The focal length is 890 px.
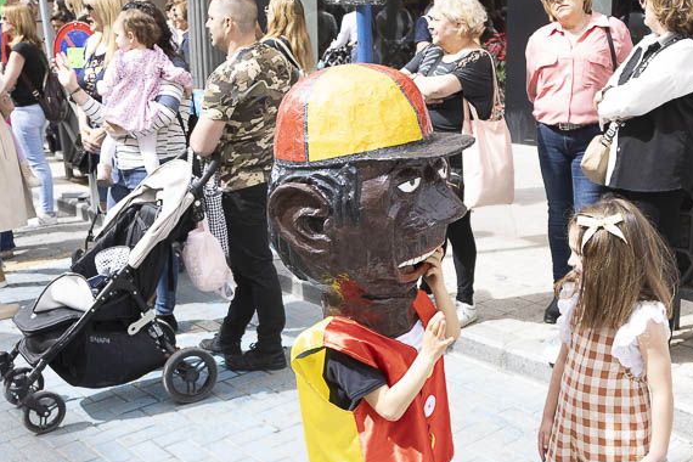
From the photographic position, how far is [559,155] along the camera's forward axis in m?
4.90

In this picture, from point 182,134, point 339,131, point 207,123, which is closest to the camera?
point 339,131

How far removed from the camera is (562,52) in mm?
4711

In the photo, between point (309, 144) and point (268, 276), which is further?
point (268, 276)

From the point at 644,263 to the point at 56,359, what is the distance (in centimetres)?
307

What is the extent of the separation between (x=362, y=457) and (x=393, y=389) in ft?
0.76

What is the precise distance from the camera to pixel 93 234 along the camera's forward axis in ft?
17.7

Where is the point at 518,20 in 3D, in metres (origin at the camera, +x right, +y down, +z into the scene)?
(1.90, -2.32, 9.74)

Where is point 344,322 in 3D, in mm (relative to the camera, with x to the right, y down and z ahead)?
(-4, 252, 2438)

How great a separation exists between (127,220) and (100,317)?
1.97 feet

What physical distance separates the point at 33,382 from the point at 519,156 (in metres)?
6.47

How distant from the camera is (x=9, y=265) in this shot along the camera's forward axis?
7375 millimetres

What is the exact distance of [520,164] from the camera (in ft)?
31.1

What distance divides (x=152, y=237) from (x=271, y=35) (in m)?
1.36

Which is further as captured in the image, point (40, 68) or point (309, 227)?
point (40, 68)

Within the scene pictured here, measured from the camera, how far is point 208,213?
493 cm

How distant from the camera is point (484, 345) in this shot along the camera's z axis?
504 centimetres

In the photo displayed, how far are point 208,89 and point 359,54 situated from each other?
0.92 m

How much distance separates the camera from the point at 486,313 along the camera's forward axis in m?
5.52

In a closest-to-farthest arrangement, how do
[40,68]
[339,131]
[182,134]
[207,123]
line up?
[339,131] < [207,123] < [182,134] < [40,68]

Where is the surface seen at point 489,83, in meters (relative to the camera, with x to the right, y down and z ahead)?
(0.81, -0.84, 5.03)

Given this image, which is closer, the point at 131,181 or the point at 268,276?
the point at 268,276

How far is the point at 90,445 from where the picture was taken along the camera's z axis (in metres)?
4.29
